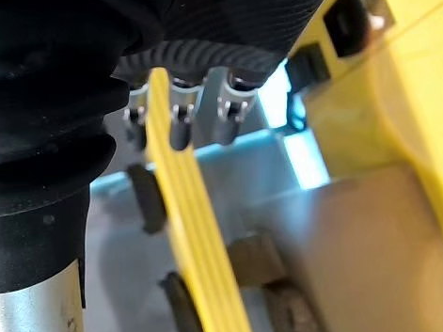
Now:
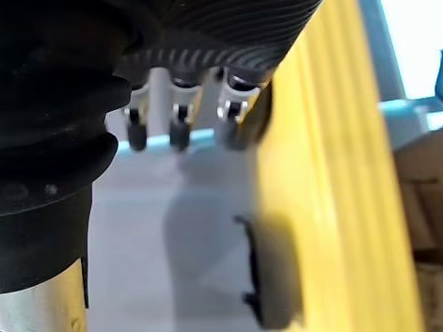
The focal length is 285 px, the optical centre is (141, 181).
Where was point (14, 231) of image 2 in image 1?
on the gripper
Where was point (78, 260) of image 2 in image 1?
on the gripper
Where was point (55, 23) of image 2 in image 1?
on the gripper
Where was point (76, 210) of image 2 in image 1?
on the gripper
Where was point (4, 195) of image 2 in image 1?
on the gripper
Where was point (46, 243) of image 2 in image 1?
on the gripper
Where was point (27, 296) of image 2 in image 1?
on the gripper
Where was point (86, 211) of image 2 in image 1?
on the gripper
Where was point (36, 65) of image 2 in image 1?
on the gripper
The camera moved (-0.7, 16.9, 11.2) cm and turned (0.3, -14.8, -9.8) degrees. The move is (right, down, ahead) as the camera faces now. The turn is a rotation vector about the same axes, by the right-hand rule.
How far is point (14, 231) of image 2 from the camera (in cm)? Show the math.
In image 1: it moves with the camera, so can't triangulate
Depth by eye ≈ 6.2 cm
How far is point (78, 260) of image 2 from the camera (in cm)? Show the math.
In image 1: it moves with the camera, so can't triangulate
Depth by eye ≈ 7.8 cm
